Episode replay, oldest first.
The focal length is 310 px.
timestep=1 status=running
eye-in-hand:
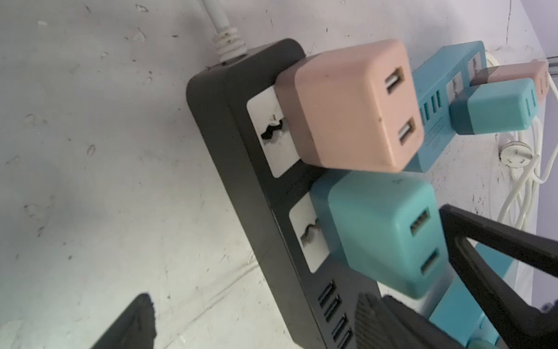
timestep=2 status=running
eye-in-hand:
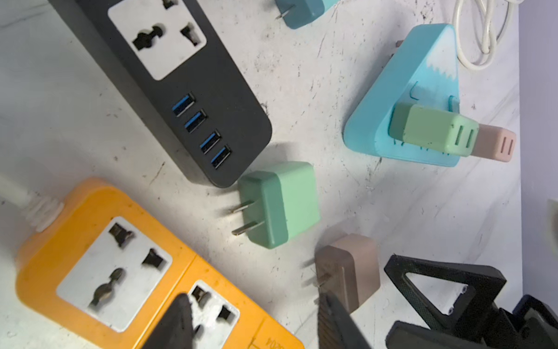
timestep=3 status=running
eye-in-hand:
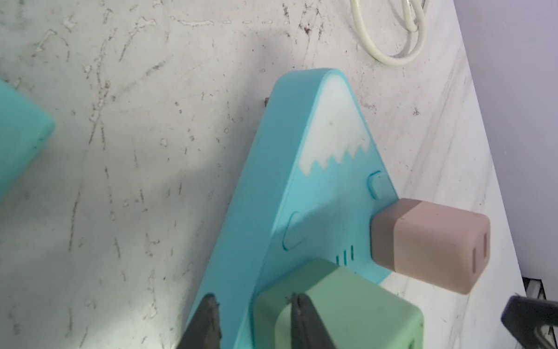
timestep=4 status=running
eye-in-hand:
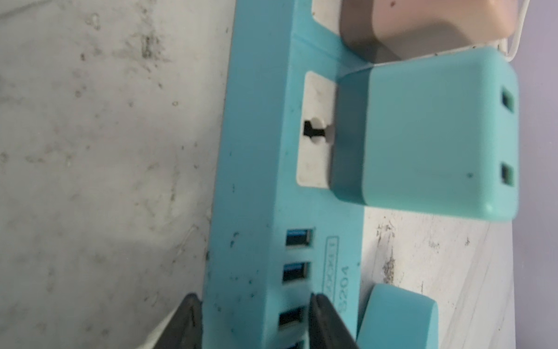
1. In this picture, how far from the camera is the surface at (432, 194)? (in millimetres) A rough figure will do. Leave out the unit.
84
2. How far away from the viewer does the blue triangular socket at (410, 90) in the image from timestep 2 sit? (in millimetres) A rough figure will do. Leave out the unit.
255
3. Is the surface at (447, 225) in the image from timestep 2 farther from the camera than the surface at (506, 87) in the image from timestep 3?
Nope.
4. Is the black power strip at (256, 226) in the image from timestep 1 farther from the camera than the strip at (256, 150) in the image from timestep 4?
Yep.
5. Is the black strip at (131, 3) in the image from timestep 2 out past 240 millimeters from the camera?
Nope.
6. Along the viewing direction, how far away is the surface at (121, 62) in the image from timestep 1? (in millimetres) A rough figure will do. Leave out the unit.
116
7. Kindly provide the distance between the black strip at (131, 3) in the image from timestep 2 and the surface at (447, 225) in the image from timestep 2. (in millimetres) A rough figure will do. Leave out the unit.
396
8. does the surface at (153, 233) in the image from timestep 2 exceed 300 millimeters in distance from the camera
Nope.
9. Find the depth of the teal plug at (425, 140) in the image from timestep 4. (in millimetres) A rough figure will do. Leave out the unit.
85
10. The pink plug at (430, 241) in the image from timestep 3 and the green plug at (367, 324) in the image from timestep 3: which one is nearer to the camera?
green plug
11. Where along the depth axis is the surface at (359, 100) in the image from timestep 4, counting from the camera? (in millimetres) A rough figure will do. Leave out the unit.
99
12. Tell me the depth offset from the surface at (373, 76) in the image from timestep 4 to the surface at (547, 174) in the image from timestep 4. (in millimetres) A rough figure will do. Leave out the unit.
377
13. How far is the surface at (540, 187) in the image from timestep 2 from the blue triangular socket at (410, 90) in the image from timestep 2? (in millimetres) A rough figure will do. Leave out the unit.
503
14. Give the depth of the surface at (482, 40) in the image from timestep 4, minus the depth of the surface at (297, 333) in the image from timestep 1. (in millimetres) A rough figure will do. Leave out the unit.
-86
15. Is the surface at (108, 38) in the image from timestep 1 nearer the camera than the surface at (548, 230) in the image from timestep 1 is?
Yep.
